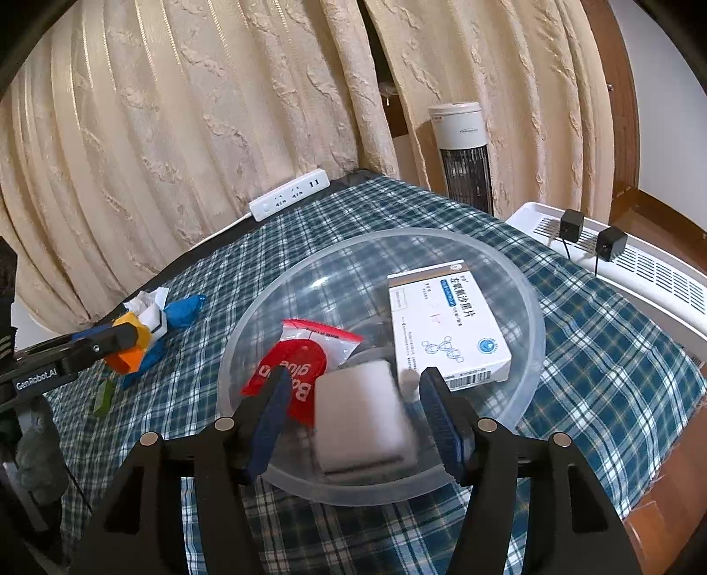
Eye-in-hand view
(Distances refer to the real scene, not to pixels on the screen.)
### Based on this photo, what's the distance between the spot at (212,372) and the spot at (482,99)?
717 mm

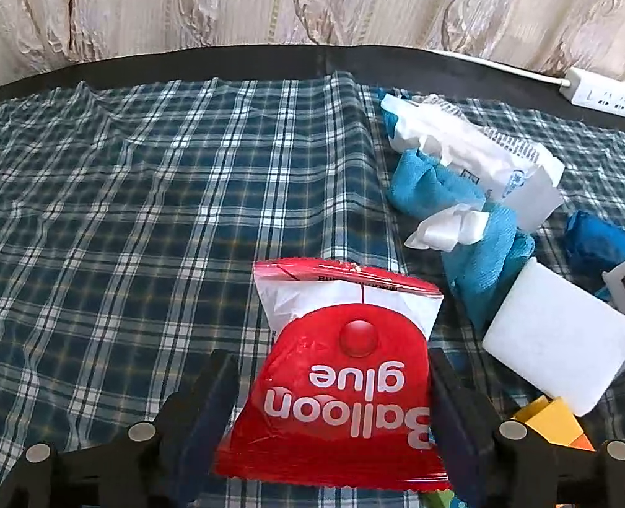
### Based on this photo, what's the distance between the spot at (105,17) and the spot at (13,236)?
283 mm

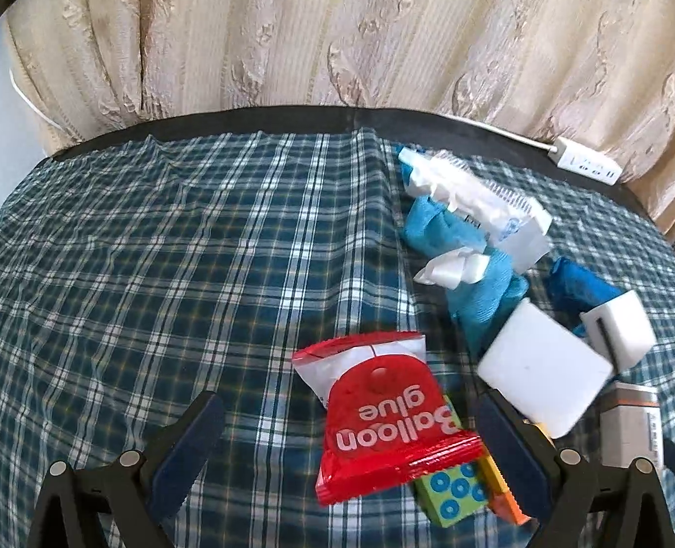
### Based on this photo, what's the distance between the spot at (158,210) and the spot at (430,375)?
241 mm

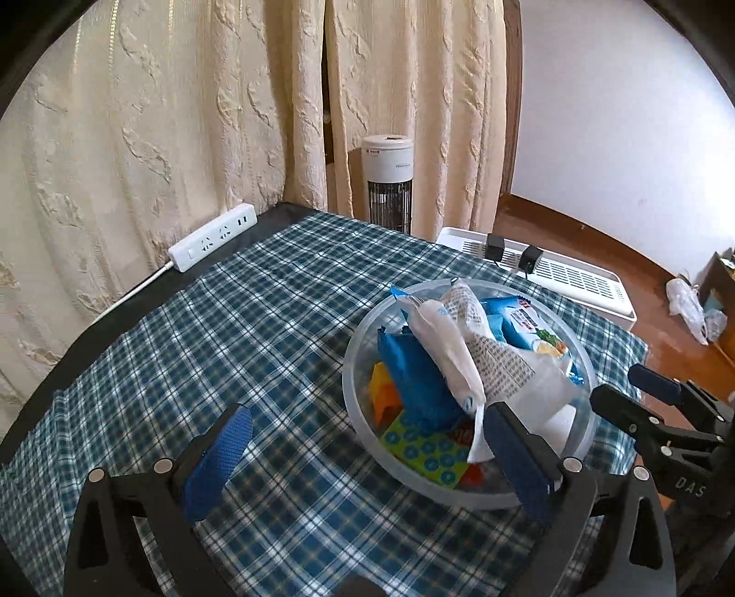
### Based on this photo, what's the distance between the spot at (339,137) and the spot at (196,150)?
297 mm

